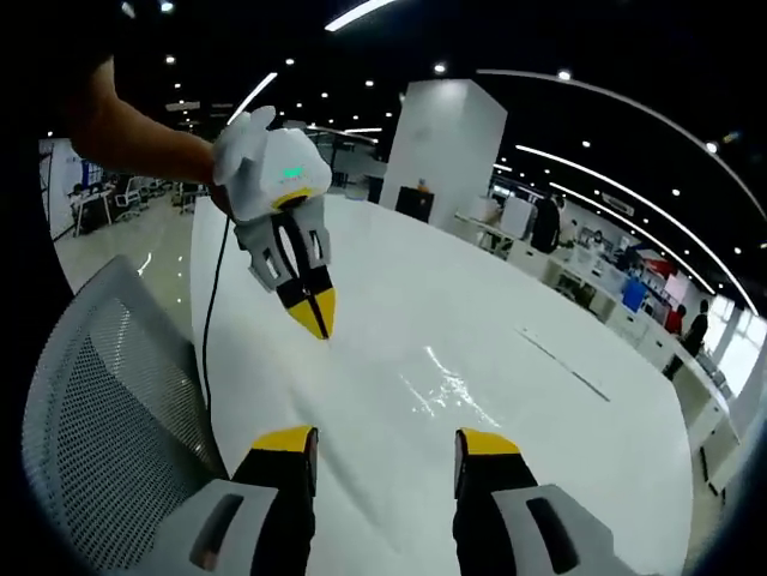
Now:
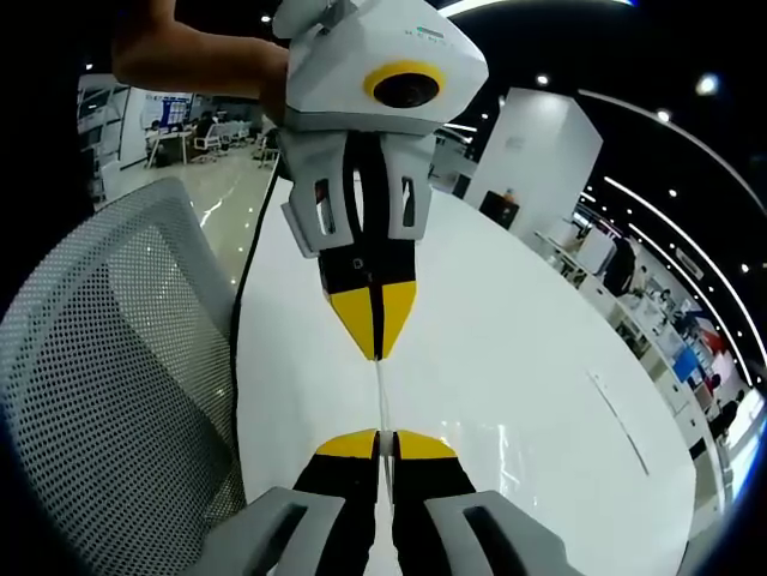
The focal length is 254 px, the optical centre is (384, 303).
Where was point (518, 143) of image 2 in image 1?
[423, 134]
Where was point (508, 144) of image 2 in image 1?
[414, 138]
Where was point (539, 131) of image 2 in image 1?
[442, 118]
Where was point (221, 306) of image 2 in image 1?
[175, 346]
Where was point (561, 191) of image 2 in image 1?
[473, 169]
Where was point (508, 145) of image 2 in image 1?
[414, 139]
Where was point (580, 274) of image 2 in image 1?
[507, 242]
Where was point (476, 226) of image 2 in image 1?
[393, 225]
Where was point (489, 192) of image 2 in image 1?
[403, 188]
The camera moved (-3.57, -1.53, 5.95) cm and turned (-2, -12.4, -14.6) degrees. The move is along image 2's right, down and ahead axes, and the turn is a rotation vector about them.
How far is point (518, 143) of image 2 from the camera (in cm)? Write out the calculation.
Match in image 1: (423, 134)
Lens distortion: too large to triangulate
Depth ~ 174.8 cm
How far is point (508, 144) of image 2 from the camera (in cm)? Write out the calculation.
Match in image 1: (414, 138)
Lens distortion: too large to triangulate
Depth ~ 180.0 cm
